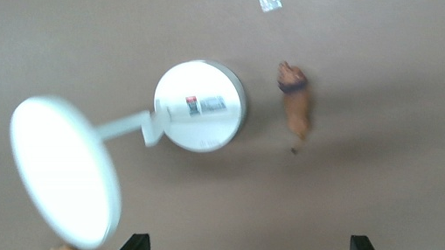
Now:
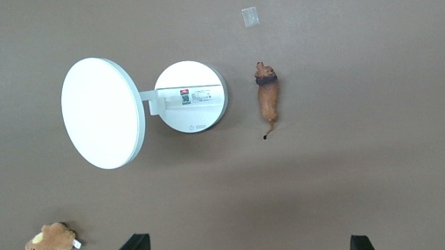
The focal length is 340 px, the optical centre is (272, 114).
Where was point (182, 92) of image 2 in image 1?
[188, 100]
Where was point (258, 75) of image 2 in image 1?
[281, 81]
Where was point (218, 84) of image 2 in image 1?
[231, 90]
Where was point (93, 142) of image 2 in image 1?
[61, 207]
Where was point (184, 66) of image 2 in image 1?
[189, 69]
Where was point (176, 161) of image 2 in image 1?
[189, 179]
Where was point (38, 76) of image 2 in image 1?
[22, 85]
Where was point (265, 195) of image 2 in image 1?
[297, 217]
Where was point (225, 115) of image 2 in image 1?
[245, 126]
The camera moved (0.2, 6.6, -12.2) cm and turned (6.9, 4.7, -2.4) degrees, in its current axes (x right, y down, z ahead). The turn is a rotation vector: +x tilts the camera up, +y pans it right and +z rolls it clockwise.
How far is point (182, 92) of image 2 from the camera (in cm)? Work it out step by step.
In image 1: (188, 100)
Lens distortion: small
Without the rotation = (188, 100) rotated by (-6.9, -4.7, 2.4) degrees = (157, 137)
Shift in y = 137 - 92 = 45 px
Pixels from centre = 137 - 114 = 23 px
Depth = (focal length * move down - pixels from centre * move ahead) / shift = (340 * 6.6 - 23 * (-12.2)) / 45 = (2244 - (-280.6)) / 45 = 2524.6 / 45 = 56.1 cm
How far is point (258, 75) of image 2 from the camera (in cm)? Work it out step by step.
In image 1: (281, 81)
Lens distortion: small
Without the rotation = (281, 81) rotated by (-6.9, -4.7, 2.4) degrees = (254, 122)
Shift in y = 122 - 75 = 47 px
Pixels from centre = 122 - 114 = 8 px
Depth = (focal length * move down - pixels from centre * move ahead) / shift = (340 * 6.6 - 8 * (-12.2)) / 47 = (2244 - (-97.6)) / 47 = 2341.6 / 47 = 49.8 cm
